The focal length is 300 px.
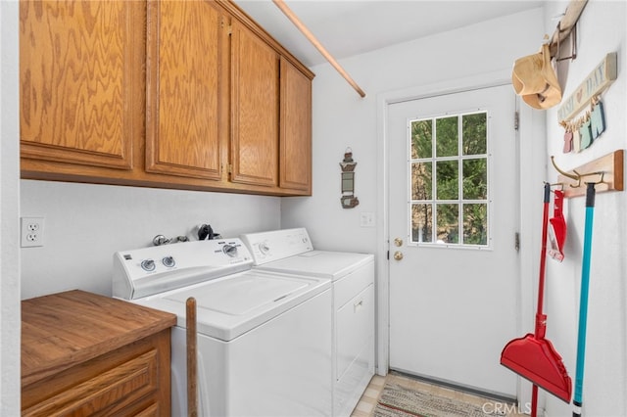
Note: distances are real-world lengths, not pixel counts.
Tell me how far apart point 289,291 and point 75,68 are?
1189 mm

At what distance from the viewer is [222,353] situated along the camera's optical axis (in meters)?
0.99

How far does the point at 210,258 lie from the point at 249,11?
5.08 ft

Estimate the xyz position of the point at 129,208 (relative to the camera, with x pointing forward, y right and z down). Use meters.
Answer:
(1.59, -0.96, 0.00)

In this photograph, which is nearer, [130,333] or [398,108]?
[130,333]

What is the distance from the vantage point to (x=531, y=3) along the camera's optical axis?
1.84 metres

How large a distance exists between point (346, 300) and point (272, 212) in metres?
1.16

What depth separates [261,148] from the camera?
200 centimetres

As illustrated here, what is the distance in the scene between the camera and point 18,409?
47cm

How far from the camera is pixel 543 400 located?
188 cm

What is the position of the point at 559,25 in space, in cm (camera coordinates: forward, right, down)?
(139, 112, -83)

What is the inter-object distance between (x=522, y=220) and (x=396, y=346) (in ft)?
4.13

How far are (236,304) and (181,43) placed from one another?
1232mm

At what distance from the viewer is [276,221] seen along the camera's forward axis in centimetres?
275

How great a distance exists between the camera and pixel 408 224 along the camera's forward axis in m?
2.29

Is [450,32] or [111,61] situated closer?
[111,61]

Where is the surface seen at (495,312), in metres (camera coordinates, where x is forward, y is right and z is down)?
(2.02, 1.21, 0.69)

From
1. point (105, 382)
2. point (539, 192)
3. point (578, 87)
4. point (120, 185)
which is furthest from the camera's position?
point (539, 192)

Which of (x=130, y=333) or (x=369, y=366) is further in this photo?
(x=369, y=366)

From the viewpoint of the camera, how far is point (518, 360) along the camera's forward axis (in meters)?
1.41

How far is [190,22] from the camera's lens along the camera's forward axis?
1.49 meters

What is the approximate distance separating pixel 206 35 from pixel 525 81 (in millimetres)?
1631

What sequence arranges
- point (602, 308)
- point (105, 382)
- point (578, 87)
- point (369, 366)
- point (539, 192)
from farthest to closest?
point (369, 366)
point (539, 192)
point (578, 87)
point (602, 308)
point (105, 382)
